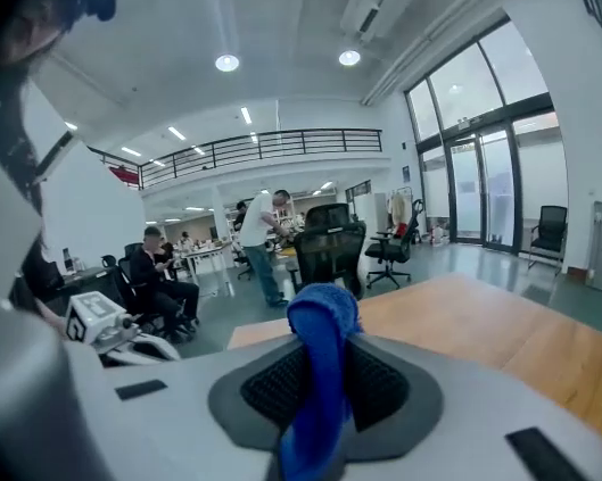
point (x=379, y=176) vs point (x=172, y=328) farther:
Point (x=379, y=176).
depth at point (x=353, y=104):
4.9 meters.
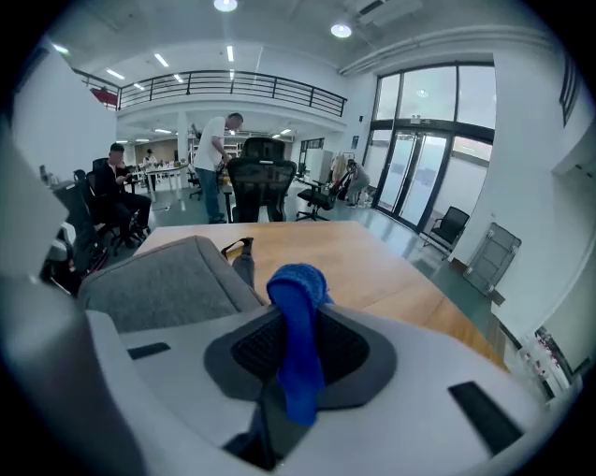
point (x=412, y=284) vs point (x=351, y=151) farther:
Point (x=351, y=151).
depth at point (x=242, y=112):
3.4 meters.
